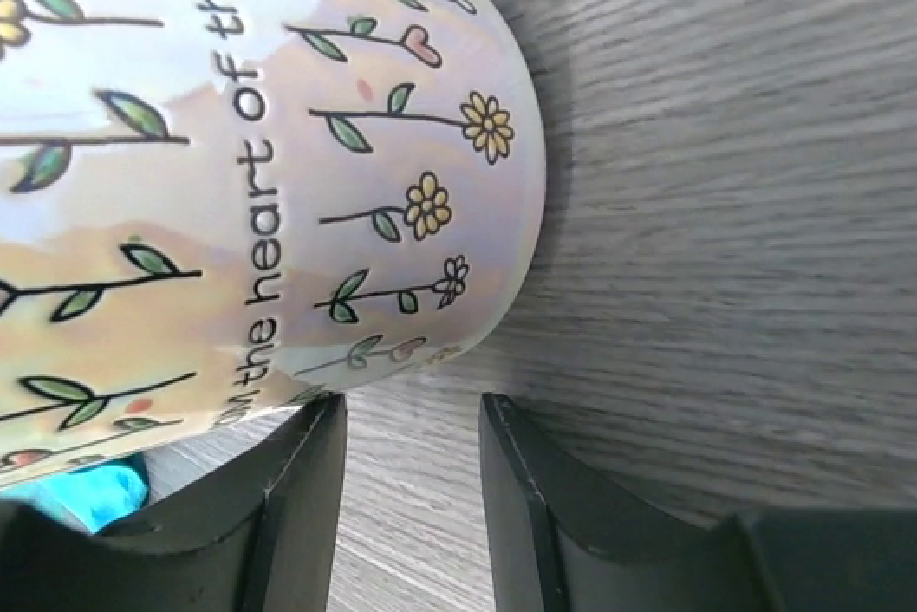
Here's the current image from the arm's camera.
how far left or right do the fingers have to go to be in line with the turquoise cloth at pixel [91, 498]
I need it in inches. 8.2 inches left
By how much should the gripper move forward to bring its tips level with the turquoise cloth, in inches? Around 4.2 inches
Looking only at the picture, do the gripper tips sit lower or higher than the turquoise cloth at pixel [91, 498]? Higher
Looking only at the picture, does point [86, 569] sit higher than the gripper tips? No
